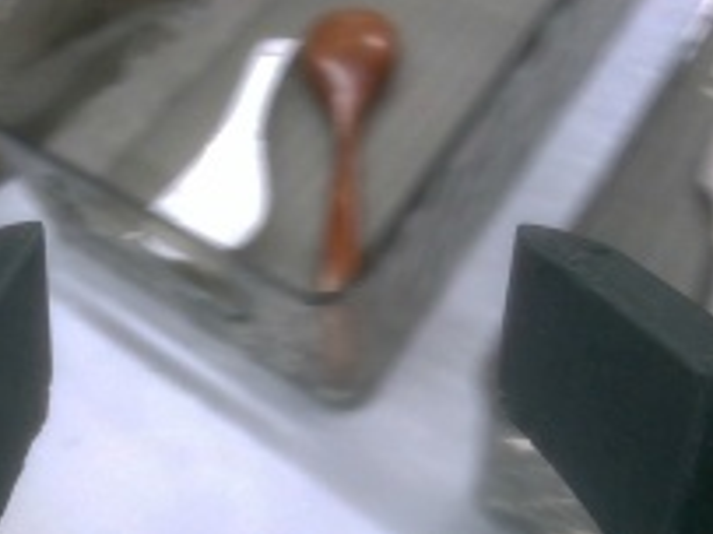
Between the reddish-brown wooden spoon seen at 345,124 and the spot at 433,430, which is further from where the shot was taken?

the reddish-brown wooden spoon seen at 345,124

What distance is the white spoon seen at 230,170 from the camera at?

roughly 0.292 meters

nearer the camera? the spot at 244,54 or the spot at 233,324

the spot at 233,324

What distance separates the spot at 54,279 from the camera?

roughly 0.291 meters

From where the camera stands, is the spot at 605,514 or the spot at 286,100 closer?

the spot at 605,514

